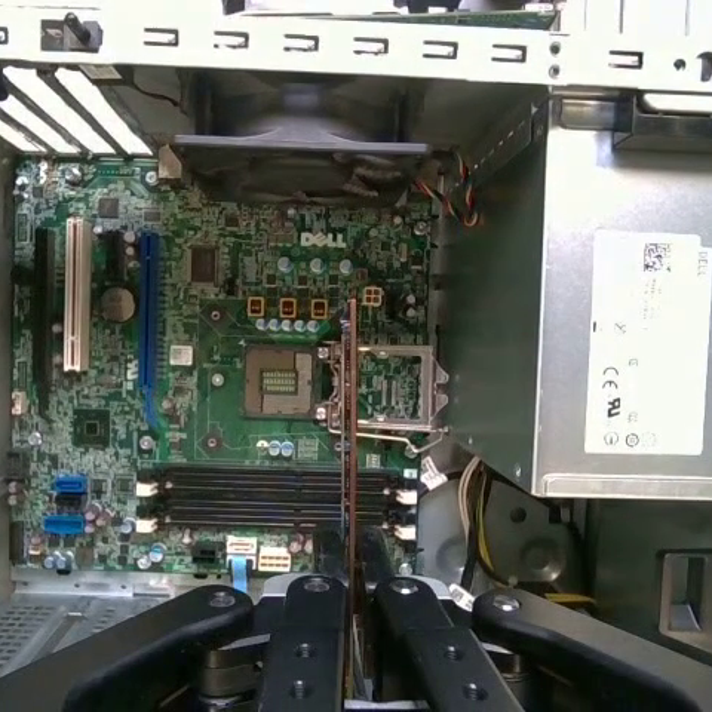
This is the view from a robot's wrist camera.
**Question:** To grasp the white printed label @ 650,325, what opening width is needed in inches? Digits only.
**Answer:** 1.7

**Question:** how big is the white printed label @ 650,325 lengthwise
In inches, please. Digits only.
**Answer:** 3.1

